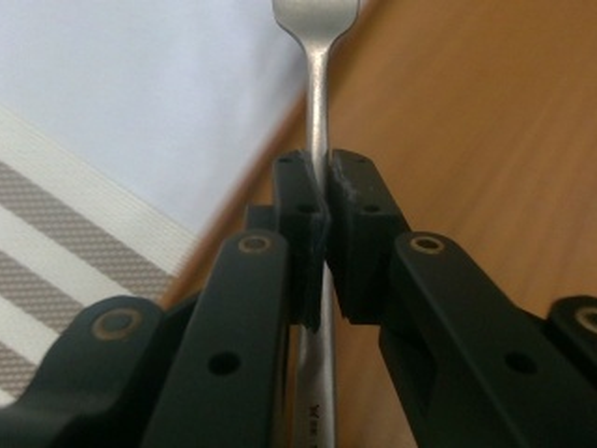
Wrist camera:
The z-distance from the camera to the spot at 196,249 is 117 mm.
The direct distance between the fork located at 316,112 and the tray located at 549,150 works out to 86 mm.
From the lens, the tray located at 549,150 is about 138 mm away.
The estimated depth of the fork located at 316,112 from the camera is 107 mm.
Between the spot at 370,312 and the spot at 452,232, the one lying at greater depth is the spot at 452,232.
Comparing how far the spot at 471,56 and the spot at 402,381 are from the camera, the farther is the spot at 471,56.
